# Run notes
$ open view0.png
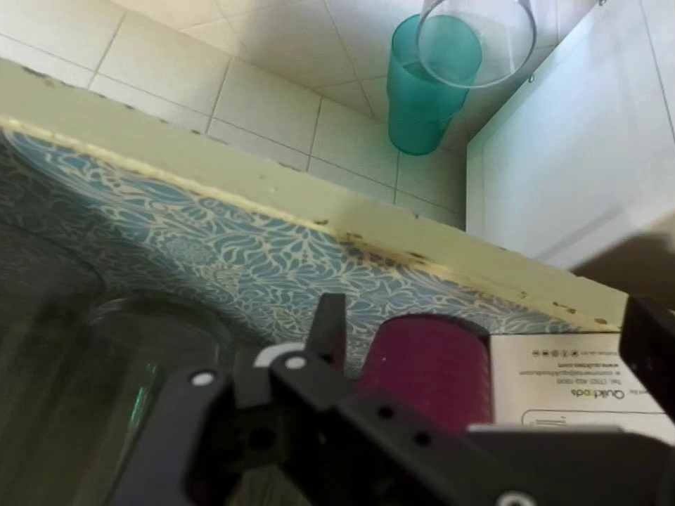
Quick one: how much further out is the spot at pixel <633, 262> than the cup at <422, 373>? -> 135 millimetres
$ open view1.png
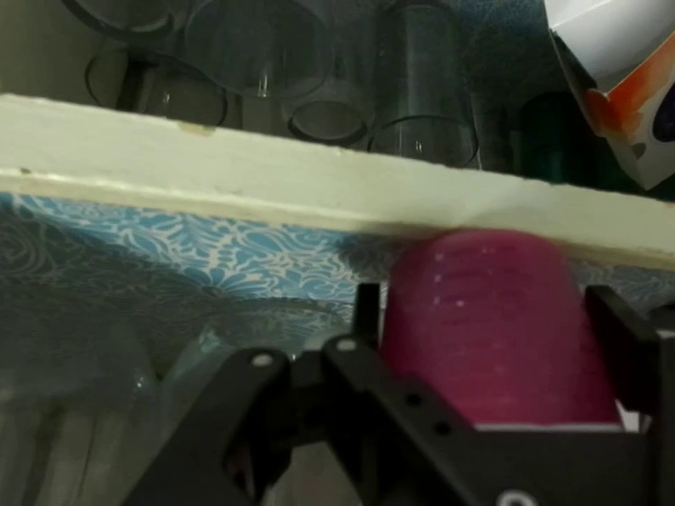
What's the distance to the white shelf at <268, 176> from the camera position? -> 139 millimetres
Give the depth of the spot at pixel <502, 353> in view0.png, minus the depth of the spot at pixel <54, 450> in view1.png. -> 38 millimetres
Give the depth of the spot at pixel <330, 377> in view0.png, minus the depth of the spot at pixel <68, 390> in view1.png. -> -102 millimetres
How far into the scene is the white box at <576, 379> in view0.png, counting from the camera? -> 233 millimetres
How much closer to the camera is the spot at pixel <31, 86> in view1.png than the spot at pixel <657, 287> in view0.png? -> 89 millimetres
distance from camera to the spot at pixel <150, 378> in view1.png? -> 208 millimetres
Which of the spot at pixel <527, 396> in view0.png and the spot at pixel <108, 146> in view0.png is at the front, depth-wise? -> the spot at pixel <108, 146> in view0.png
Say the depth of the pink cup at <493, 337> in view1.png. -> 131 millimetres
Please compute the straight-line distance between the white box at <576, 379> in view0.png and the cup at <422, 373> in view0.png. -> 75 millimetres
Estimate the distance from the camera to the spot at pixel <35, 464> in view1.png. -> 208 millimetres
